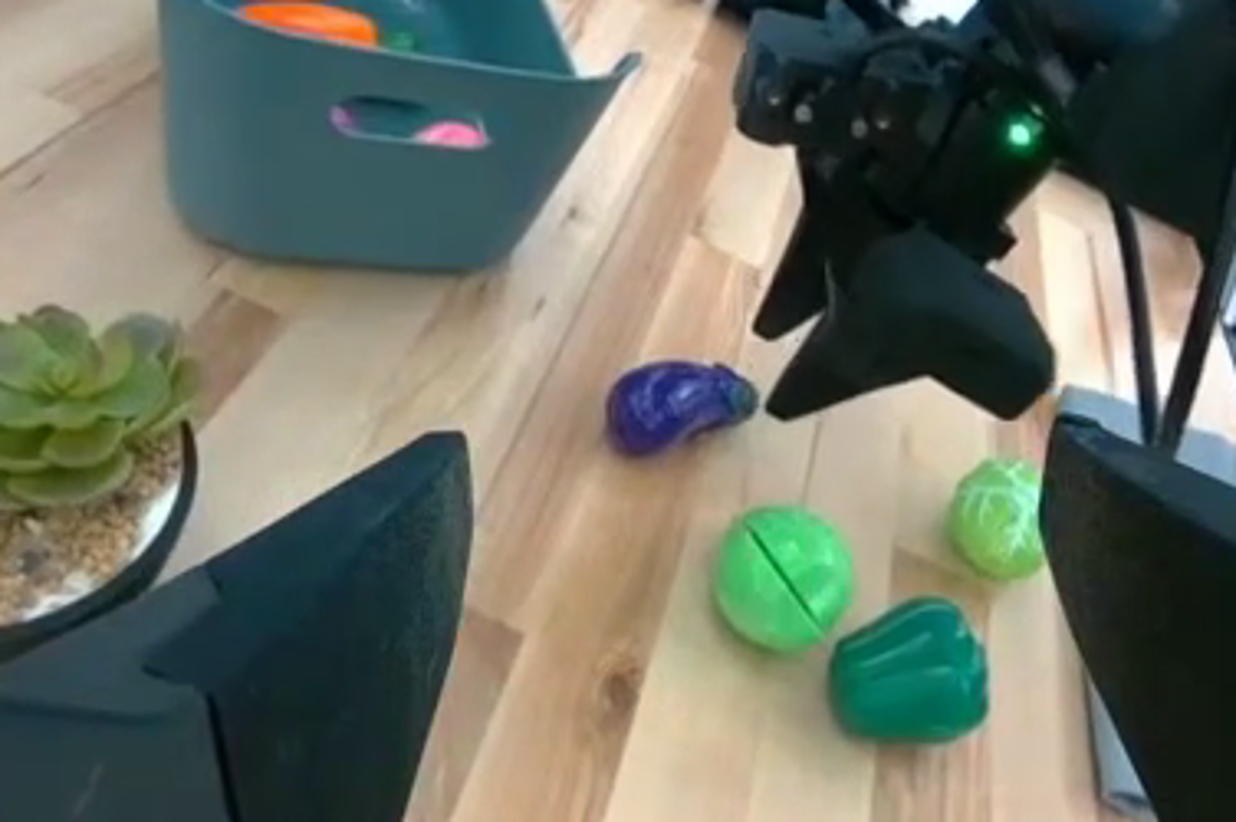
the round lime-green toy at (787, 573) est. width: 5 centimetres.
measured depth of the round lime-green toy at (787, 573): 37 centimetres.
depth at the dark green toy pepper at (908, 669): 37 centimetres.
